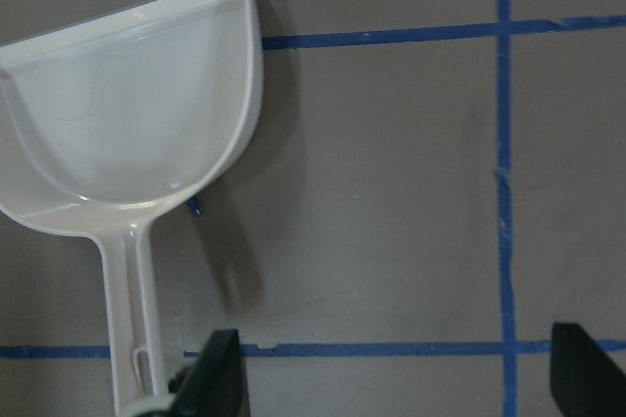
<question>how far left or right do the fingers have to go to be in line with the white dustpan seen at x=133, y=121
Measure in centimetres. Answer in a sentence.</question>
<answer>The left-right offset of the white dustpan seen at x=133, y=121 with respect to the end effector is 19.4 cm to the left.</answer>
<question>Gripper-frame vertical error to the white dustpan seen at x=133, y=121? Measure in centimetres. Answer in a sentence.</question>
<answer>For the arm to point straight at the white dustpan seen at x=133, y=121, its up/down shift in gripper coordinates is 5.5 cm up.</answer>
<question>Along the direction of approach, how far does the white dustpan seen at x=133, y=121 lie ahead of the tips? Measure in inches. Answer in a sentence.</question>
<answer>The white dustpan seen at x=133, y=121 lies ahead of the gripper tips, along the gripper axis, by 10.5 in.</answer>
